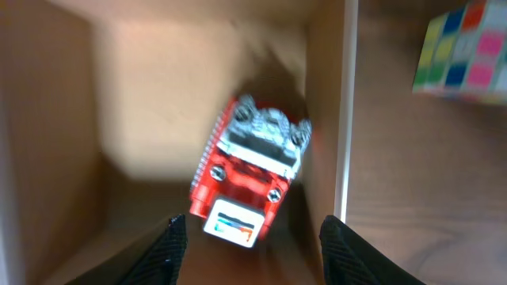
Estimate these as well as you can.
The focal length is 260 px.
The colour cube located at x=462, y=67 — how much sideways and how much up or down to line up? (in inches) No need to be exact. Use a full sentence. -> Getting the TCP in line with the colour cube located at x=462, y=67 takes 5 inches to the right and 2 inches up.
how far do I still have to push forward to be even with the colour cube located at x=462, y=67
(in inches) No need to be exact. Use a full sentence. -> The approach depth from the fingertips to the colour cube located at x=462, y=67 is about 4 inches.
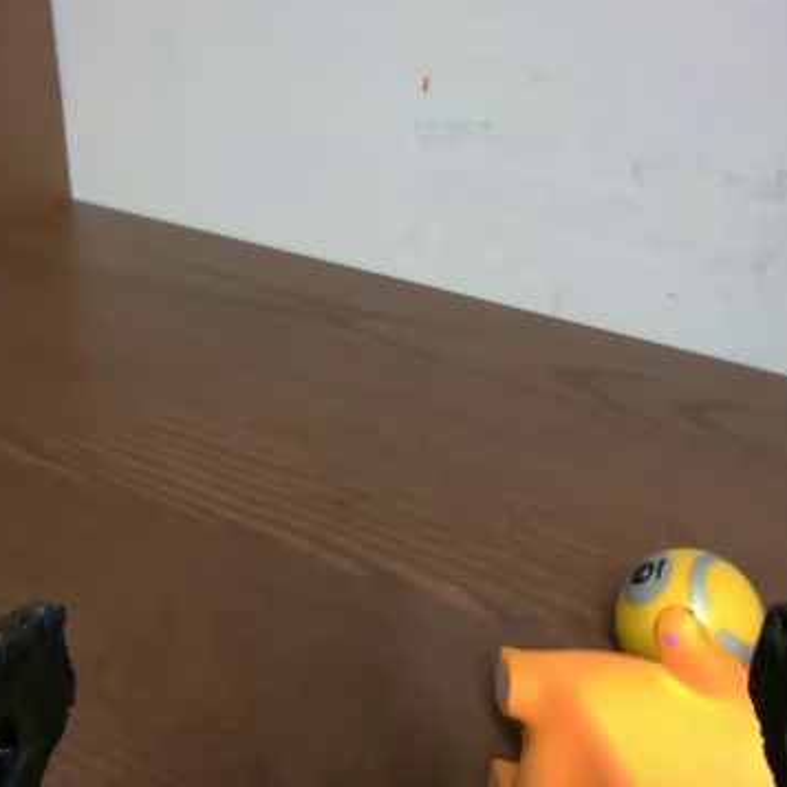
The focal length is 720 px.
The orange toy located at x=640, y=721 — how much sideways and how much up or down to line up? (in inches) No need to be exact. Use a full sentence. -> Getting the TCP in line with the orange toy located at x=640, y=721 takes 3 inches to the right and 4 inches down.
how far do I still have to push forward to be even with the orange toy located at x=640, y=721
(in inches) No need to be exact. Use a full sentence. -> The approach depth from the fingertips to the orange toy located at x=640, y=721 is about 3 inches.
